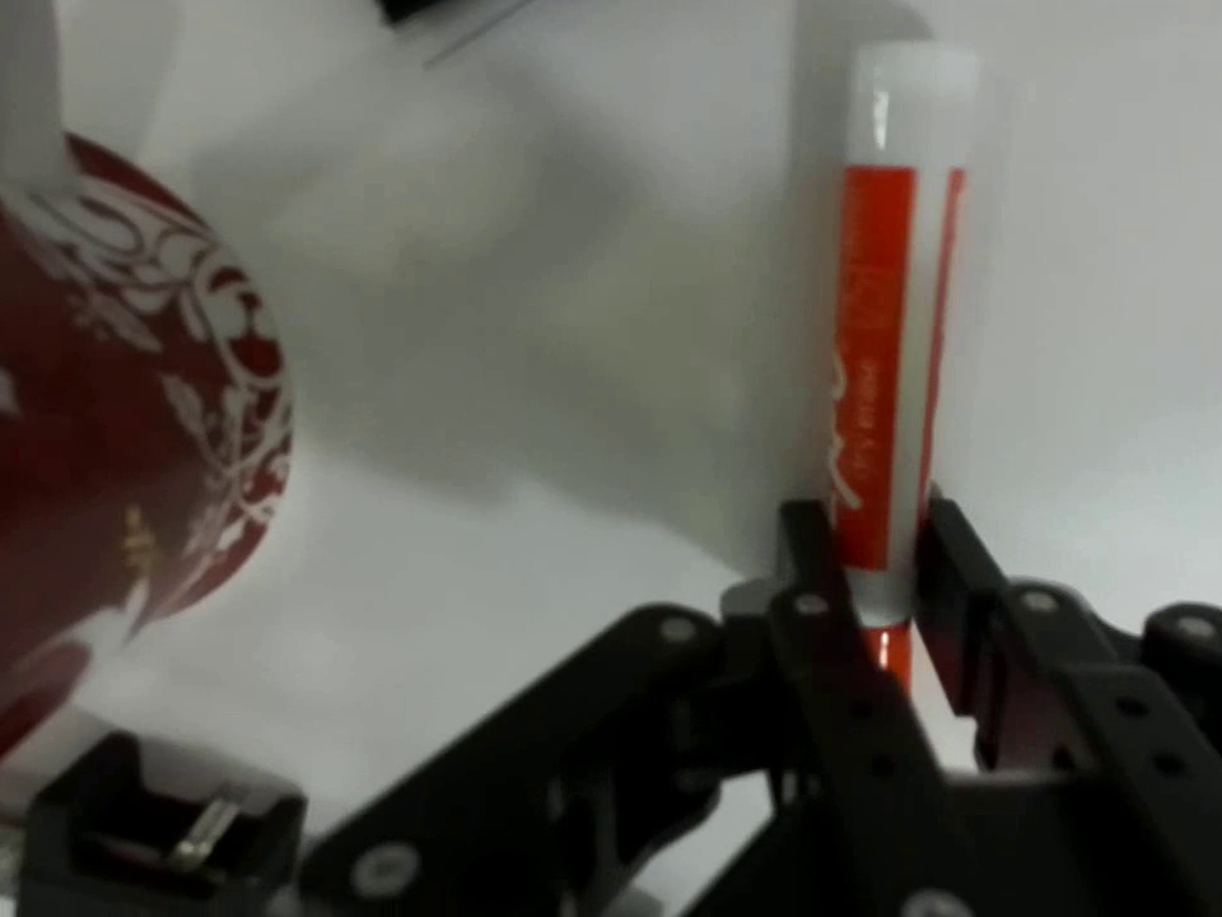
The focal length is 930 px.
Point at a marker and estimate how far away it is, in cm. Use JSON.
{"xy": [913, 93], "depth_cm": 13.3}
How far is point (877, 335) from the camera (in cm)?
14.3
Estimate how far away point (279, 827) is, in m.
0.178
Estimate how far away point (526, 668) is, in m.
0.177
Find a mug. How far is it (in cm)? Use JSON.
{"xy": [87, 405], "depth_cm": 11.0}
